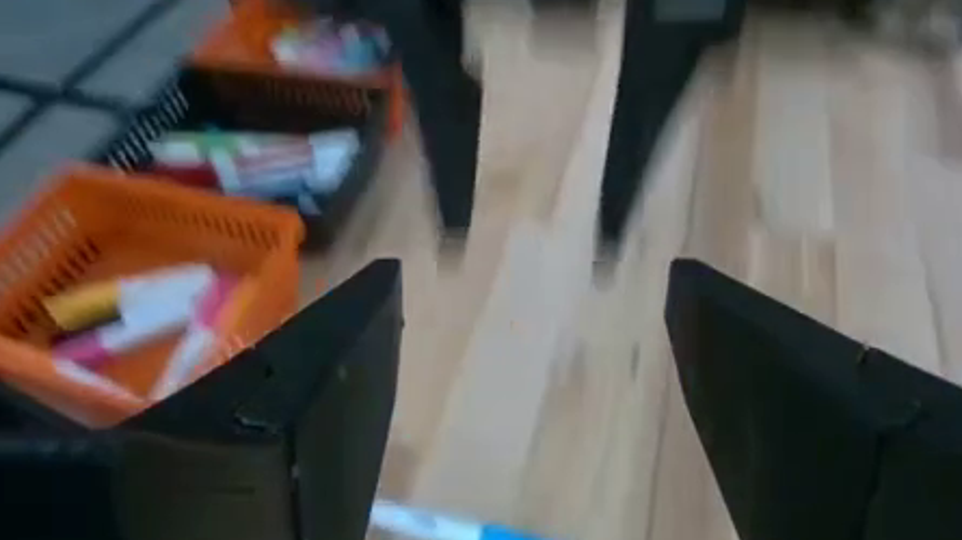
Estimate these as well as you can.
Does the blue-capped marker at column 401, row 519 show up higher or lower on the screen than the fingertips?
Lower.
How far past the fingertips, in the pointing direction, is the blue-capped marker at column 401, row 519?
12.7 cm.
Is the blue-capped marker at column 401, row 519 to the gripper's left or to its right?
Left.
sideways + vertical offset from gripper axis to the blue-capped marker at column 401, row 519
Left by 4.2 cm and down by 18.0 cm.
